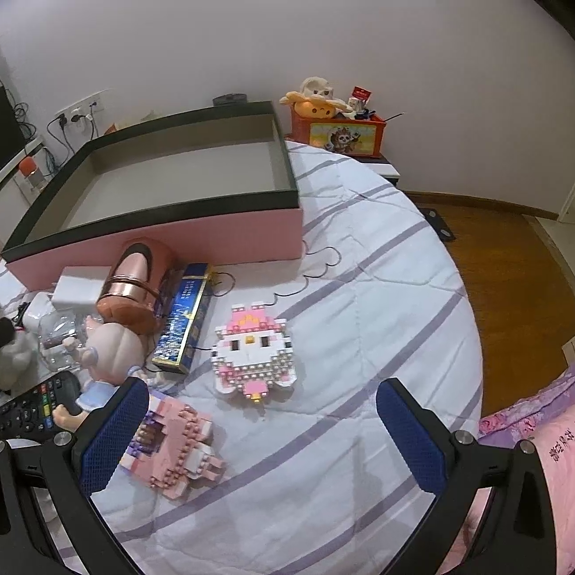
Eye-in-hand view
Width-wise, the small pink-and-white block model at (252,354) comes in at 4 centimetres.
The pink block model at (168,452) appears at a camera distance of 11 centimetres.
Relative to the camera, the small pink-and-white block model at (252,354) sits at a depth of 14 centimetres.
The vector from the small pink-and-white block model at (252,354) to the pink block model at (168,452) has a length of 7 centimetres.
